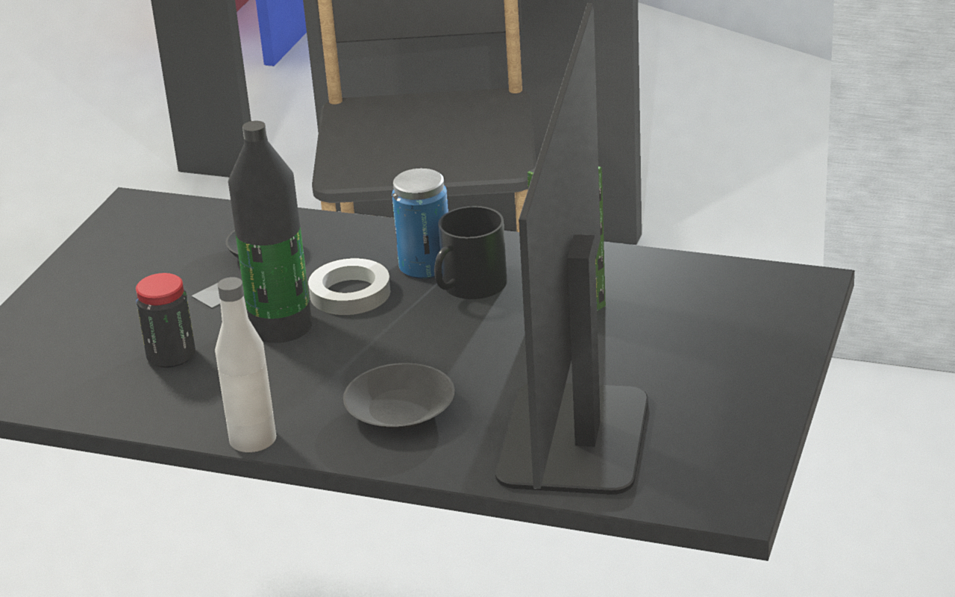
How much distance separates the camera from the bottle @ (243, 374)? Roughly is fine. 2.4 m
Compare the depth of the monitor @ (568, 313) and the mug @ (471, 253). Which is farther? the mug
At what distance from the camera does the spot at pixel (429, 404) appear? Roughly is fine. 2.5 m
